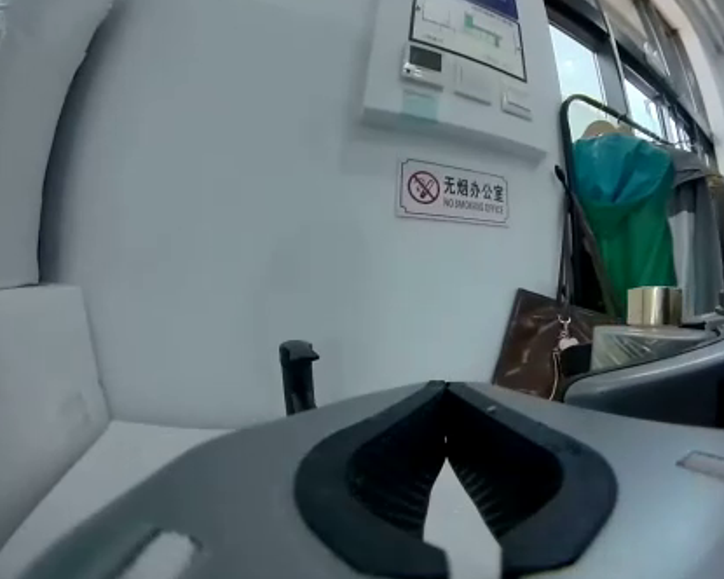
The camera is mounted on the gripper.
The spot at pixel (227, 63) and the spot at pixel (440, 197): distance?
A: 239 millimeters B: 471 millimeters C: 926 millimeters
B
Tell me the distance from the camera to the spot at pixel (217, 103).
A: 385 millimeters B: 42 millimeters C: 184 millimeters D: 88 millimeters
A
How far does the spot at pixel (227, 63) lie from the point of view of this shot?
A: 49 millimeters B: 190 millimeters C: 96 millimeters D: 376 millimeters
D
